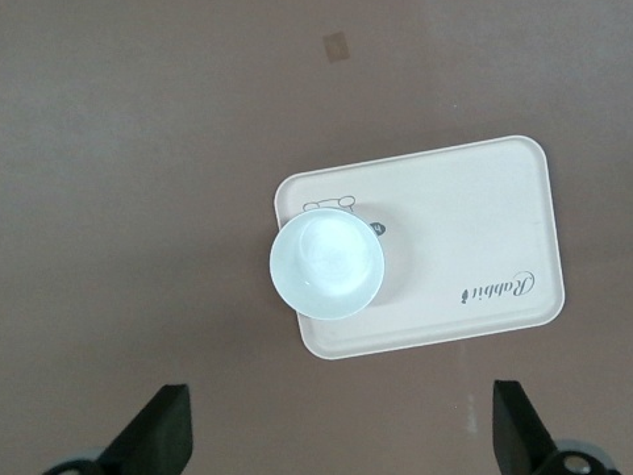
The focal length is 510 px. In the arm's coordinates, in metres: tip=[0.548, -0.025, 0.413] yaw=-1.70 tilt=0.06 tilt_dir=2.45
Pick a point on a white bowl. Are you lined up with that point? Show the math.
White bowl: at (327, 255)
Where the gripper would land: (380, 202)
Gap right in the image ≈ -0.060 m
Gap up in the image ≈ -0.057 m
Image right, in the arm's axes = (cos(yaw), sin(yaw)) = (cos(-1.70), sin(-1.70)) = (-0.129, -0.992)
Image up, in the arm's axes = (-sin(yaw), cos(yaw)) = (0.992, -0.129)
Move = gap right · image right + gap up · image up = -0.060 · (-0.129, -0.992) + (-0.057) · (0.992, -0.129) = (-0.049, 0.067) m
Target = tip + move = (0.548, -0.025) + (-0.049, 0.067) = (0.499, 0.042) m
Distance to move = √((-0.049)² + 0.067²) = 0.083 m
Lined up (within 0.02 m)? 0.083 ≥ 0.02, so no
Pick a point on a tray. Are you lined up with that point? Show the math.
Tray: at (461, 216)
Where the gripper would land: (380, 202)
Gap right in the image ≈ 0.091 m
Gap up in the image ≈ -0.017 m
Image right, in the arm's axes = (cos(yaw), sin(yaw)) = (cos(-1.70), sin(-1.70)) = (-0.129, -0.992)
Image up, in the arm's axes = (-sin(yaw), cos(yaw)) = (0.992, -0.129)
Move = gap right · image right + gap up · image up = 0.091 · (-0.129, -0.992) + (-0.017) · (0.992, -0.129) = (-0.029, -0.088) m
Target = tip + move = (0.548, -0.025) + (-0.029, -0.088) = (0.519, -0.113) m
Distance to move = √((-0.029)² + (-0.088)²) = 0.093 m
Lined up (within 0.02 m)? 0.093 ≥ 0.02, so no
